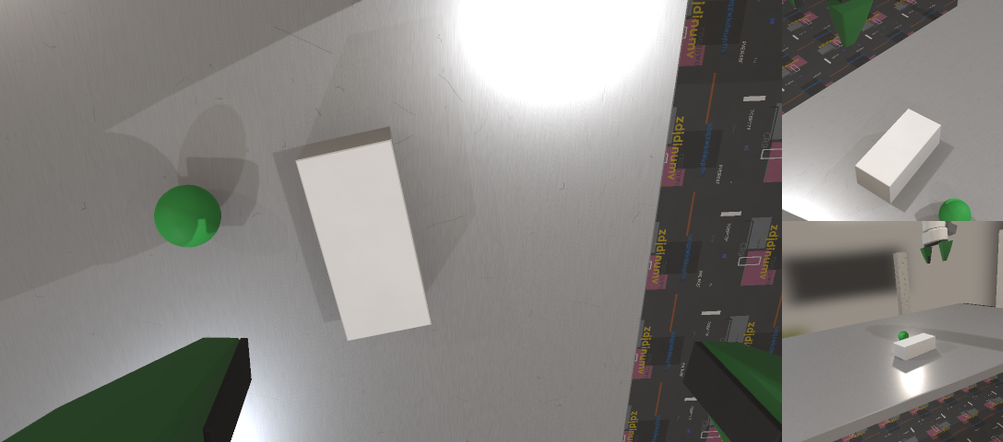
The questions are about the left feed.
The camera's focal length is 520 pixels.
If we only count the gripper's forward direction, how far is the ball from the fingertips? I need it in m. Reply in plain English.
Looking down the gripper's axis, the fingertips are behind the ball by 0.240 meters.
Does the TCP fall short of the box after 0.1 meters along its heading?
yep
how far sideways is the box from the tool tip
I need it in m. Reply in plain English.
Relative to the jaws, the side-to-side position of the box is 0.025 meters to the left.
